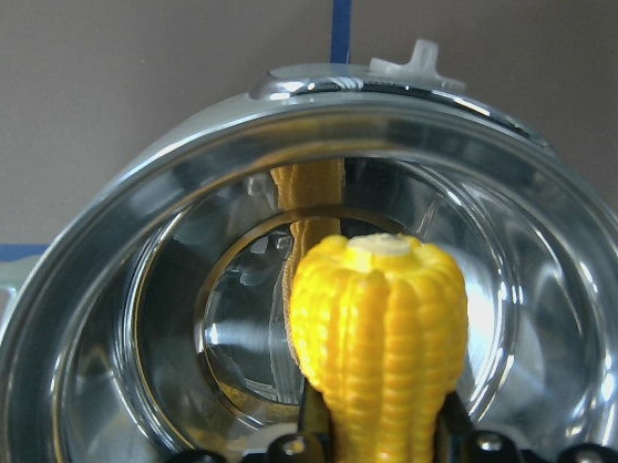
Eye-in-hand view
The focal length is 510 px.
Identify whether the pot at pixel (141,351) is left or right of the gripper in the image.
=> Left, judging by the image.
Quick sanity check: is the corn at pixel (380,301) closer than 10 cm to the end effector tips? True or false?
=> true
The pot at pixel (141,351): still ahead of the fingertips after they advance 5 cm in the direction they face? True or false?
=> true
